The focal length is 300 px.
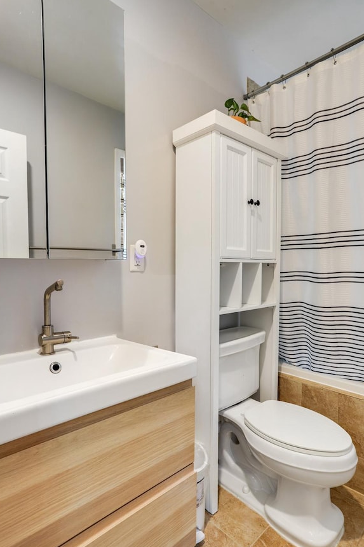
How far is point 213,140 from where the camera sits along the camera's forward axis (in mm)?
1315

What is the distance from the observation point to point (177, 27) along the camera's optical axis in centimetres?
158

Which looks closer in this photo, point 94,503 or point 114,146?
point 94,503

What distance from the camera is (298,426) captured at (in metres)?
1.27

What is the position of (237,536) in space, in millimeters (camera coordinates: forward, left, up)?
(1216, -233, -1096)

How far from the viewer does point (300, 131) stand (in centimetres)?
171

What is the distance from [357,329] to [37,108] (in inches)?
65.5

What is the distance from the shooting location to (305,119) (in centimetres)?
169

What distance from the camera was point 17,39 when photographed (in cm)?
100

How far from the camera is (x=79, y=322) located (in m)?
1.18

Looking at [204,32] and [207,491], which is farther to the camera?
[204,32]

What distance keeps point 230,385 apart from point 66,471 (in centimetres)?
97

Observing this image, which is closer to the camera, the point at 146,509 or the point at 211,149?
the point at 146,509

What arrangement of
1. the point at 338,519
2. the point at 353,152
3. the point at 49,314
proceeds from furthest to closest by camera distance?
the point at 353,152 → the point at 338,519 → the point at 49,314

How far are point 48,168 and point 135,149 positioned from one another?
44cm

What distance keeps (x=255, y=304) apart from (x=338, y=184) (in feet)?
2.45

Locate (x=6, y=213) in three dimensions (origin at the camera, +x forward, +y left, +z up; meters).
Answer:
(0.97, 0.56, 0.19)

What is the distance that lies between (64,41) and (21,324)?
3.36 ft

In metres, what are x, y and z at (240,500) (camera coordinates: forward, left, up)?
(1.41, -0.28, -1.09)

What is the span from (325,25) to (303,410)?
6.95 feet

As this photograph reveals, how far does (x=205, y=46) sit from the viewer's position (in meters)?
1.73

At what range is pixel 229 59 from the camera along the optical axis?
189 centimetres

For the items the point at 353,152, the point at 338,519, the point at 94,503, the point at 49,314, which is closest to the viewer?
the point at 94,503
